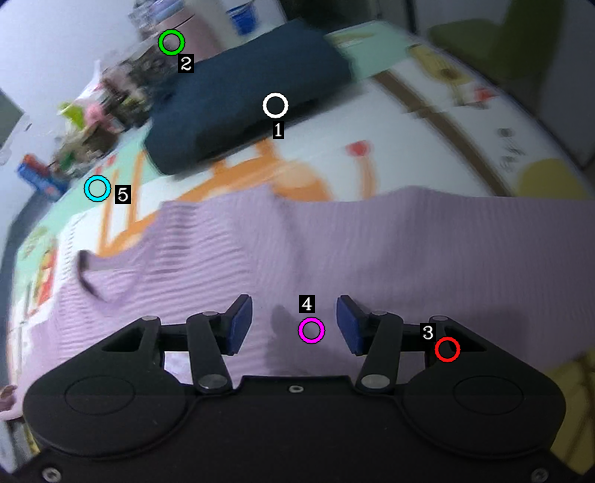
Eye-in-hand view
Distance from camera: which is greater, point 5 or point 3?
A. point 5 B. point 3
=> A
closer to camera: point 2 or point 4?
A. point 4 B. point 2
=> A
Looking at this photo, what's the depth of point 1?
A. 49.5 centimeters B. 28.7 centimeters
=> B
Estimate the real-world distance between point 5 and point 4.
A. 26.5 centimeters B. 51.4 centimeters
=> B
